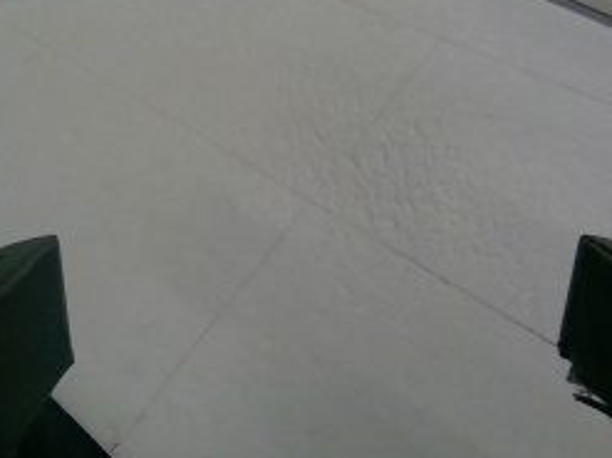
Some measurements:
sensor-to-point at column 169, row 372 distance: 178 millimetres
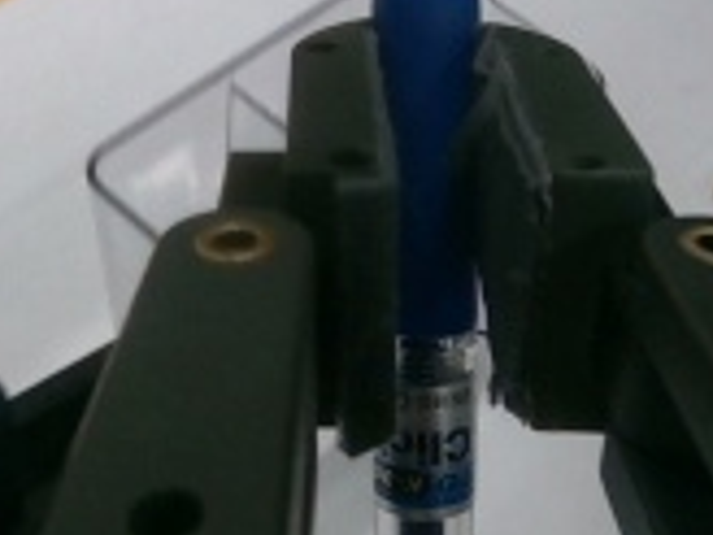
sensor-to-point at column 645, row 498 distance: 80 millimetres
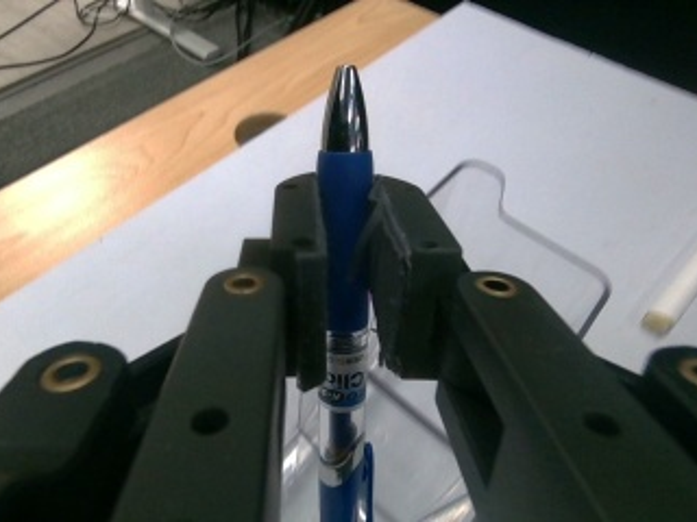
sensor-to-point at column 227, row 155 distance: 332 millimetres
